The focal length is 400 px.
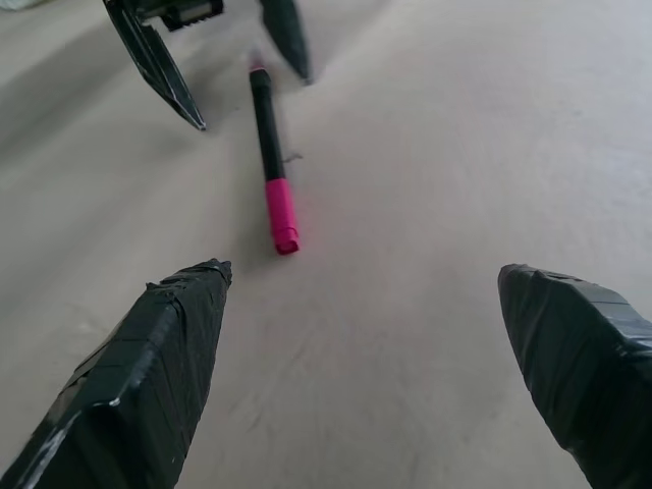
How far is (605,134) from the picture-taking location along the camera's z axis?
153 millimetres

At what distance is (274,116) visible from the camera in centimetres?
18.7

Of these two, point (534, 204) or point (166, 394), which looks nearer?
point (166, 394)

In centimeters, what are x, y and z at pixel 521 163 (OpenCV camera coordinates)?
(7.6, -3.1, 15.2)

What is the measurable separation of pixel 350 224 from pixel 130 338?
97 mm

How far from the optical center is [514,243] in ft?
0.44

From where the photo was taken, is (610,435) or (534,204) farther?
(534,204)

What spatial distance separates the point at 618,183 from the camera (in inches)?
5.54

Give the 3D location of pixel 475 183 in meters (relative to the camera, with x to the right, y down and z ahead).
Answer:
(0.058, -0.023, 0.150)

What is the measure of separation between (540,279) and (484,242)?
0.175ft

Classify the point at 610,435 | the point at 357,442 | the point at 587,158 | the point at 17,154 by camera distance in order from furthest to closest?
the point at 17,154
the point at 587,158
the point at 357,442
the point at 610,435

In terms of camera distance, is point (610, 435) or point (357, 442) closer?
point (610, 435)

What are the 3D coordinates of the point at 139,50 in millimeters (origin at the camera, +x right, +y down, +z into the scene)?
(-82, -87, 179)

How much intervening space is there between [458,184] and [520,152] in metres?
0.03

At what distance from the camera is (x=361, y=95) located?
186mm

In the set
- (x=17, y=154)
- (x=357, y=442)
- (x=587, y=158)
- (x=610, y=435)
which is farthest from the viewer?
(x=17, y=154)

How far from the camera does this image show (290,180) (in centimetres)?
16.5

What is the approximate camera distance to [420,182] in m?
0.15

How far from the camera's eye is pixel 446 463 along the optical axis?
0.333ft

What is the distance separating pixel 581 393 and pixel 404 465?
0.169 ft

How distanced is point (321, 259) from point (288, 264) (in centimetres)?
1.2

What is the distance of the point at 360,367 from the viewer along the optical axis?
11.9 cm
